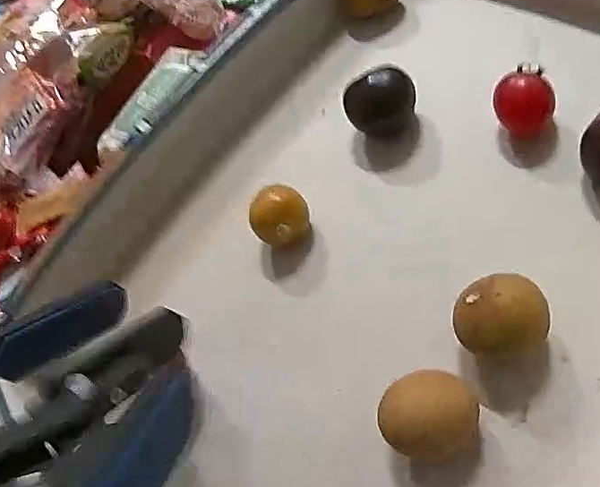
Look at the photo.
Query: Let me know the depth of the surface at (183, 303). Answer in a sentence.
Result: I'd estimate 21.7 centimetres.
Query: Estimate the camera's range to the surface at (42, 348). Answer in a sentence.
Result: It's 16.8 centimetres away.
Query: What distance is the surface at (523, 134) from the camera at? Tell me briefly.
Result: Looks like 17.7 centimetres.
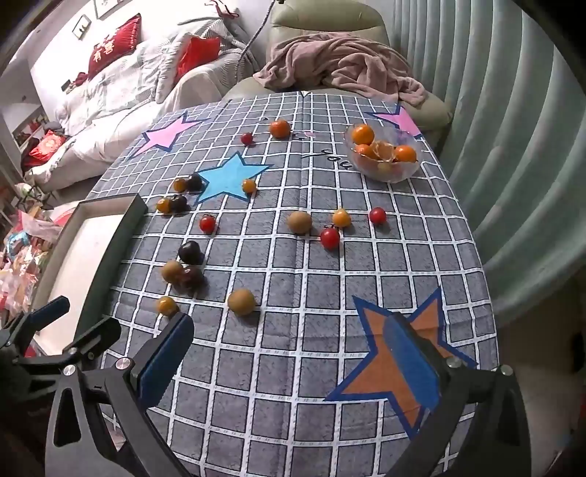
Query: Let me know the depth of the surface at (385, 351). Answer in a sentence.
Result: I'd estimate 18.4 centimetres.
Query: Estimate the camera's range to the surface at (410, 420). Answer in a sentence.
Result: It's 14.2 centimetres away.
Query: What distance is the surface at (245, 84) from the camera at? Tell me briefly.
Result: Looks like 77.9 centimetres.
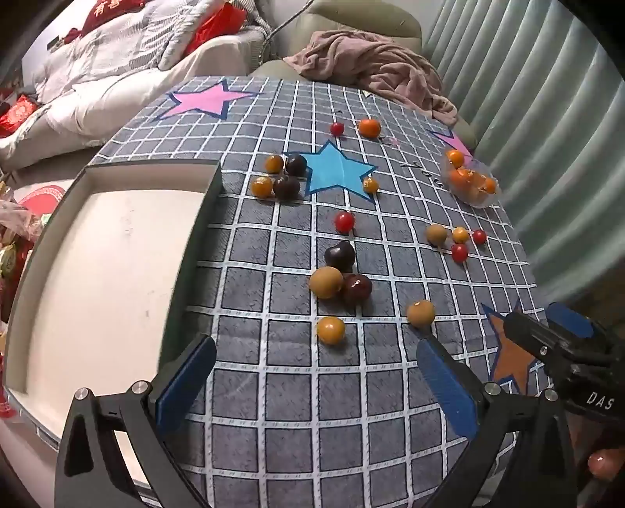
Query: Let me know the depth of the surface at (427, 226). Answer in a sentence.
Result: I'd estimate 28.1 centimetres.
Query: Estimate the camera's range to the surface at (491, 106). Answer in a sentence.
Result: It's 66.7 centimetres away.
Query: What distance is the surface at (197, 101) from the camera at? Tell me briefly.
Result: Looks like 35.9 centimetres.
